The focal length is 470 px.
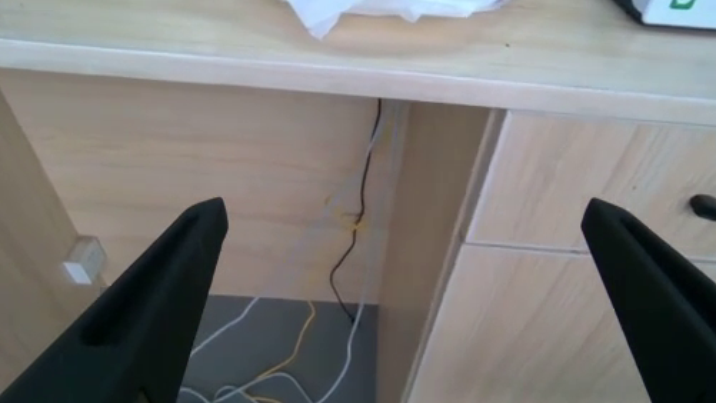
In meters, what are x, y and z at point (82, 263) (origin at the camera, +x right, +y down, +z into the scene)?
(-0.654, 0.149, 1.118)

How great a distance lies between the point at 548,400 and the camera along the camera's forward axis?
24.15 inches

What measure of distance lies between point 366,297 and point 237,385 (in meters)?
0.39

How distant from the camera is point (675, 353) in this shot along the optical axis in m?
0.09

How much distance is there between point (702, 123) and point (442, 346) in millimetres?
339

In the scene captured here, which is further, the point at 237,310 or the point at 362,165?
the point at 237,310

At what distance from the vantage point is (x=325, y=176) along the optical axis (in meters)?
0.98

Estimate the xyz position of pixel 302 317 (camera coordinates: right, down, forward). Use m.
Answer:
(-0.147, 0.310, 1.222)

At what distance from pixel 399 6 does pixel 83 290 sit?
46.30 inches

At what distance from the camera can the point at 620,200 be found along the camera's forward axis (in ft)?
1.17

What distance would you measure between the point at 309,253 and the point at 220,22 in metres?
0.85

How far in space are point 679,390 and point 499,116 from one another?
245mm

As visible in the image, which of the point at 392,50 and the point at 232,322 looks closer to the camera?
the point at 392,50

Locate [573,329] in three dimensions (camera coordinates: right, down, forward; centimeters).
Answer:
(23.9, 14.2, 50.3)

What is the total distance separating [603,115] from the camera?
0.30 m

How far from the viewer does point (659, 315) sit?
95 millimetres

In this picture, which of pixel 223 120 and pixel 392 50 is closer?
pixel 392 50

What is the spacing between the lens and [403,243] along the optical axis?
2.507ft

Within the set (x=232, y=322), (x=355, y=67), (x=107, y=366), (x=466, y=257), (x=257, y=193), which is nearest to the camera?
(x=107, y=366)

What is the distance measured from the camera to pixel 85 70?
30.2 centimetres

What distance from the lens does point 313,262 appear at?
1.17m

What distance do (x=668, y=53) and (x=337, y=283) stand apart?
98.9cm

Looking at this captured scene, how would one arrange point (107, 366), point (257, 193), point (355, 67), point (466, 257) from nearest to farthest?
1. point (107, 366)
2. point (355, 67)
3. point (466, 257)
4. point (257, 193)
